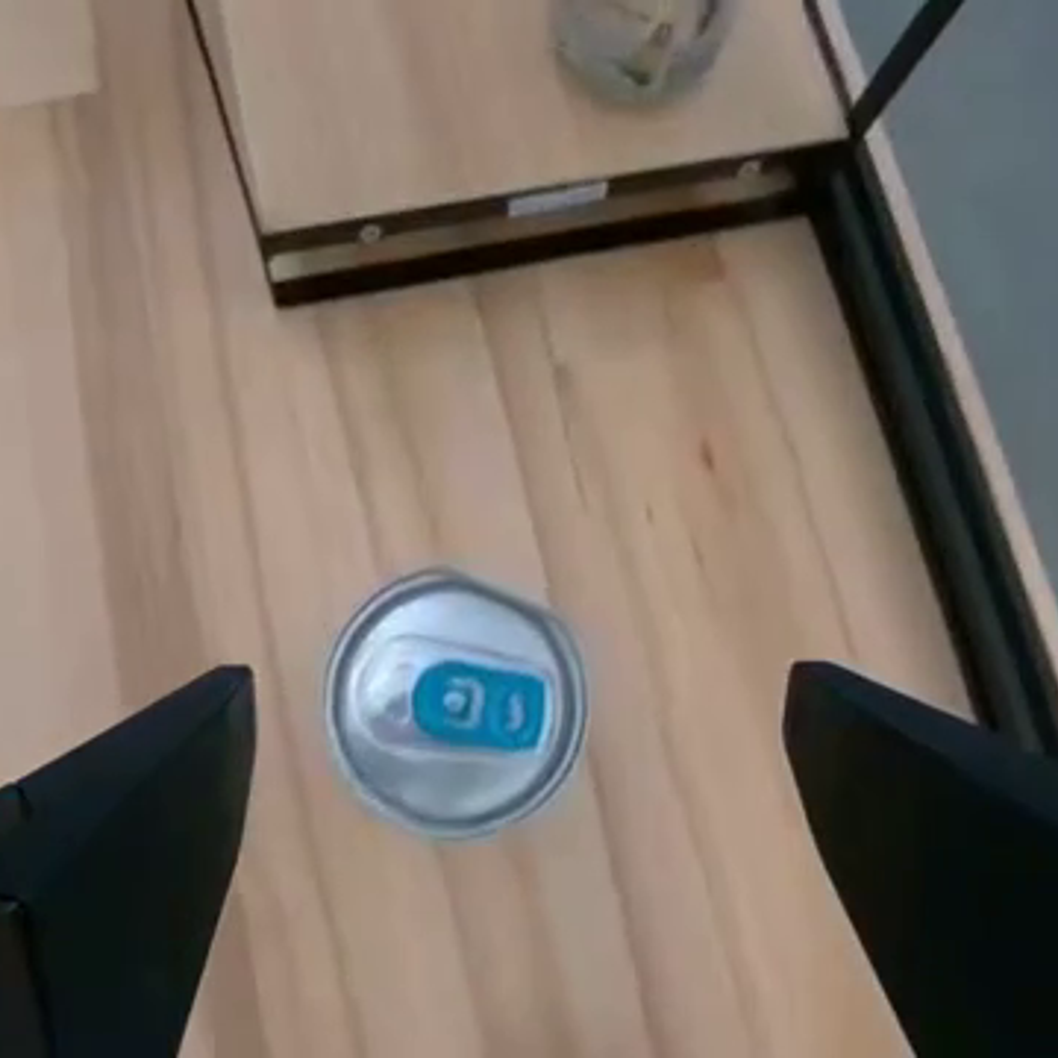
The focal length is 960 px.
**will need to grip the canned beverage near (454,674), how wide is it
Tell me briefly.**
Somewhere near 51 millimetres.

